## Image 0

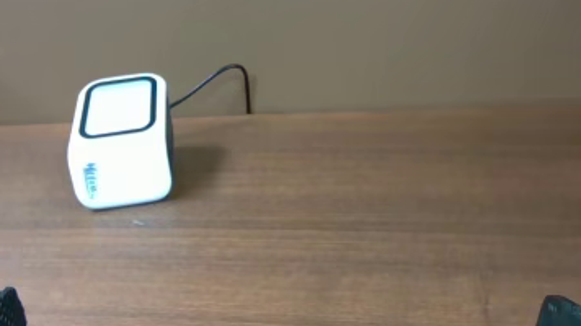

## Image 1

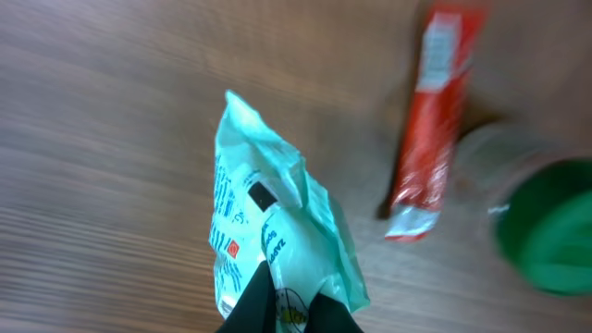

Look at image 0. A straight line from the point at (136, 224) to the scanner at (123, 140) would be 7.5 cm long.
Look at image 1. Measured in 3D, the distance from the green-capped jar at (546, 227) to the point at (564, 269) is 2.7 cm.
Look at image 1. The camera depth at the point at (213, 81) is 18.0 cm.
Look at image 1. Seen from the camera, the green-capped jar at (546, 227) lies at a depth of 14.6 cm.
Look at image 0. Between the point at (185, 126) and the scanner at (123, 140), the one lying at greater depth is the point at (185, 126).
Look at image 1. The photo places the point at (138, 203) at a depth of 21.2 cm.
